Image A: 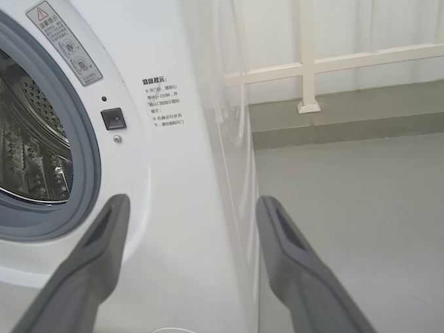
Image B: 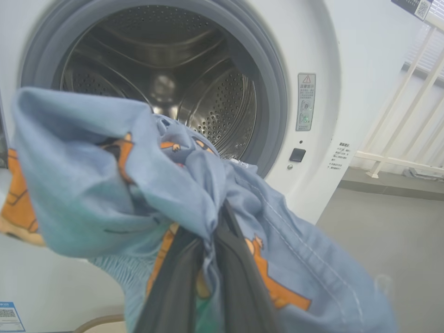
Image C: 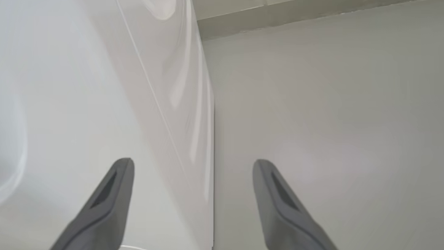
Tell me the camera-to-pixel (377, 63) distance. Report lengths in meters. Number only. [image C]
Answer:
0.722
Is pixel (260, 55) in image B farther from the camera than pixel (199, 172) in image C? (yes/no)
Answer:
no
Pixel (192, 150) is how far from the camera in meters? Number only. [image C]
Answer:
0.362
